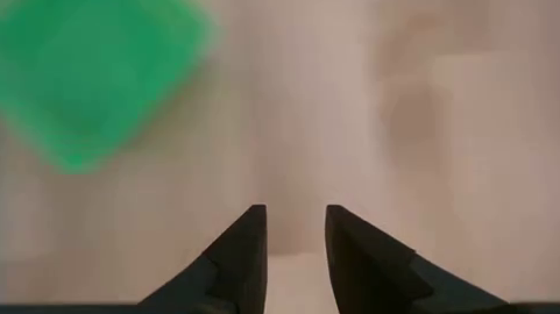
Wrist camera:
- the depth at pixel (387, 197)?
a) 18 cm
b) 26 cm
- b)
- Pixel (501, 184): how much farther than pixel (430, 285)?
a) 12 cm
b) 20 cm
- b)
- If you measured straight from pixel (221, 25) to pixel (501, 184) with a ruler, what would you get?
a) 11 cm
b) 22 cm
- b)
